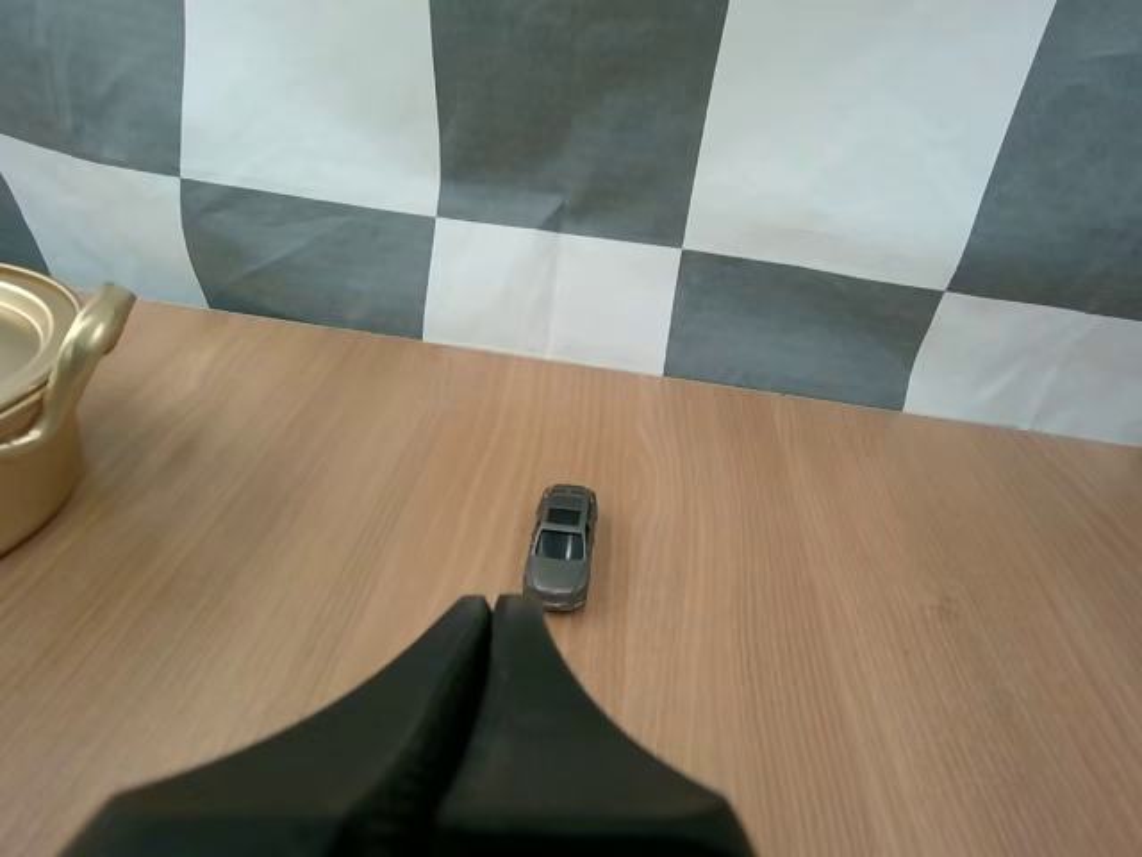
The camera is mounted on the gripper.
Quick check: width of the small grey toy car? 2.6 cm.
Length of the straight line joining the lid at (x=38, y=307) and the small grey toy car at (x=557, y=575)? 25.5 cm.
